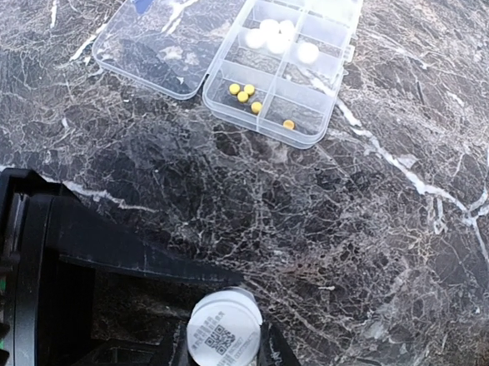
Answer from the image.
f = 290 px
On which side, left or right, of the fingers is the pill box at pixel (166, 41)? Left.
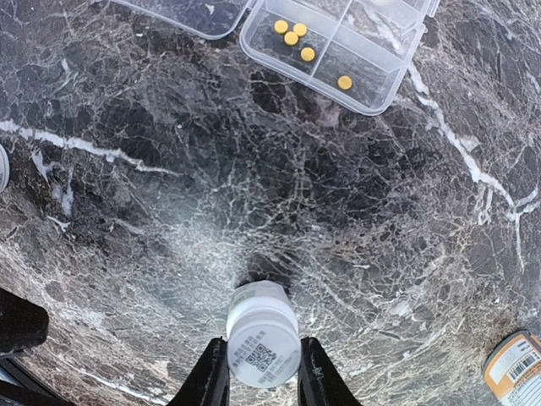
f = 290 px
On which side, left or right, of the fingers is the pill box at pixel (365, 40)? Right.
